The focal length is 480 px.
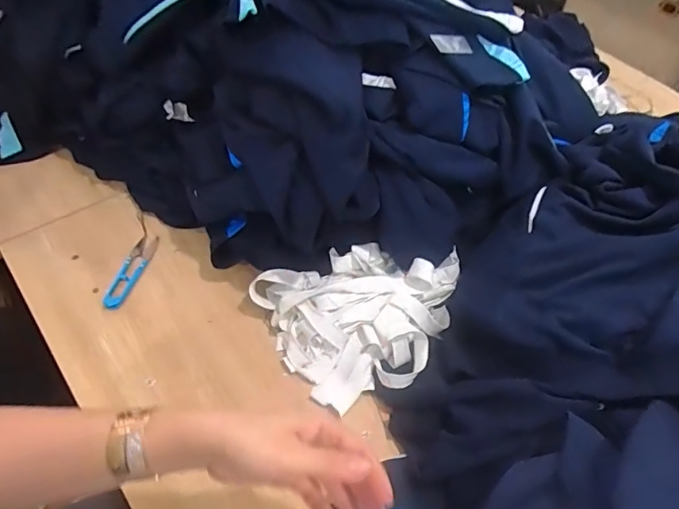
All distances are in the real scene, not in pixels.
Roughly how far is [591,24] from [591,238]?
6.487ft

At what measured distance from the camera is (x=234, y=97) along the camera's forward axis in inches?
21.53

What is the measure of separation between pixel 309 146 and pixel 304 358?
0.245m

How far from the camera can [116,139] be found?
68.4 centimetres

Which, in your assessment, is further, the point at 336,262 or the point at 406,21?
the point at 336,262

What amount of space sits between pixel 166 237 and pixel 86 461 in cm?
38.5

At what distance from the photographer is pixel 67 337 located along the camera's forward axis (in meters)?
0.596

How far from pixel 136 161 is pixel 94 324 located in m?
0.232

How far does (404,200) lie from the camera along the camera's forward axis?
1.831 feet

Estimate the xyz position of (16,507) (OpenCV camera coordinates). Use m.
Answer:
(-0.217, 0.170, 0.340)

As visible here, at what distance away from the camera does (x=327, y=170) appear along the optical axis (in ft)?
1.652

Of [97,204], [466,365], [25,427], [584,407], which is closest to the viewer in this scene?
[25,427]

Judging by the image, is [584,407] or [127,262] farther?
[127,262]

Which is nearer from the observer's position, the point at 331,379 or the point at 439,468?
the point at 439,468

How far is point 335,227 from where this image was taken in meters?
0.551

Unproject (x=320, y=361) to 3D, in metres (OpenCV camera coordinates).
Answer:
(-0.022, 0.126, 0.572)

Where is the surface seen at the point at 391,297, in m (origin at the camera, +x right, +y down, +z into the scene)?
(0.063, 0.052, 0.581)

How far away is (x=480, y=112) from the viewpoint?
1.872 feet

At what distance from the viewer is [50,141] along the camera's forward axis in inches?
29.17

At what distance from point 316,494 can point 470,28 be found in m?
0.525

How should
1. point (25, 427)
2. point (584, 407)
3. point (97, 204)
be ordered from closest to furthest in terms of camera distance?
point (25, 427) → point (584, 407) → point (97, 204)

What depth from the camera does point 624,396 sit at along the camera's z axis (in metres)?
0.441

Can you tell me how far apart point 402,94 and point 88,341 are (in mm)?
463
